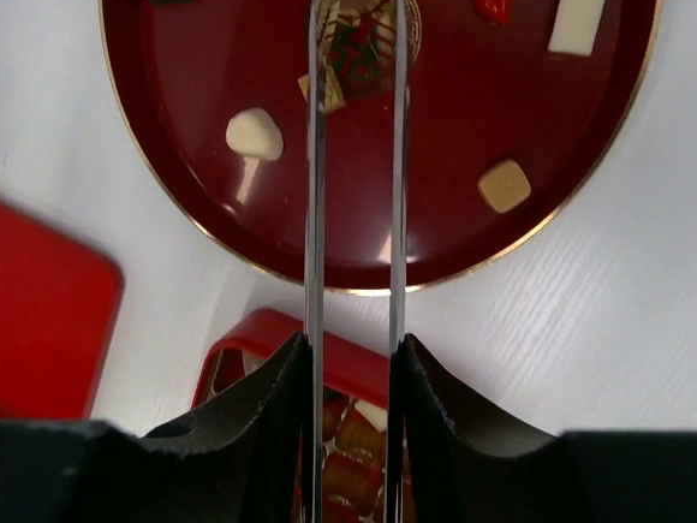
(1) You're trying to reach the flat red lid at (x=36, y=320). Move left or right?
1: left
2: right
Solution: 1
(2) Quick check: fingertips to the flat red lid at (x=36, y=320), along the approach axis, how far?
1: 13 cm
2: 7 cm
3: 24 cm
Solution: 1
